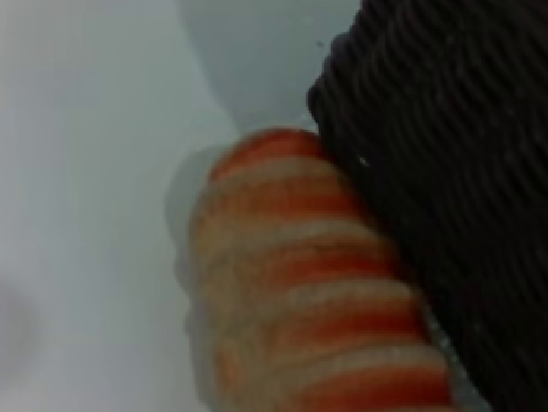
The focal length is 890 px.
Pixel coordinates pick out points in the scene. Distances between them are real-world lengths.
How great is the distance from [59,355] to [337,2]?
17.7cm

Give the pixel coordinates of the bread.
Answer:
(317,371)

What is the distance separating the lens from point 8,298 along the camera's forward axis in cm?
26.3

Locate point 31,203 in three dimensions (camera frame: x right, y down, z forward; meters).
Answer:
(-0.075, -0.001, 0.277)

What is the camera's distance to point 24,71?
29.2cm

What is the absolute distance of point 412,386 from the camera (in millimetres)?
249

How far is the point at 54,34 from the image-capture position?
30.1 centimetres

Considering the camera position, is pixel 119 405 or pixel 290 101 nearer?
pixel 119 405

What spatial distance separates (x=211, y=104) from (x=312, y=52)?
1.93 inches

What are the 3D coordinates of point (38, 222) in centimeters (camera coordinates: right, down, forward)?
(-7.2, 0.5, 27.5)

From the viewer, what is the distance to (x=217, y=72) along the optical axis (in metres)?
0.319

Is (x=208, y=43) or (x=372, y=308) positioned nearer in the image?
(x=372, y=308)

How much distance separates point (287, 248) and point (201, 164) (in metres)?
0.058

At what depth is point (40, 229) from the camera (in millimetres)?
275

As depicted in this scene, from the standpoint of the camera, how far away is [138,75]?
30.7 centimetres

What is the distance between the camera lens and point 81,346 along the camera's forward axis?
10.43 inches

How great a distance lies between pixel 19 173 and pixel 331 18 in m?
0.138
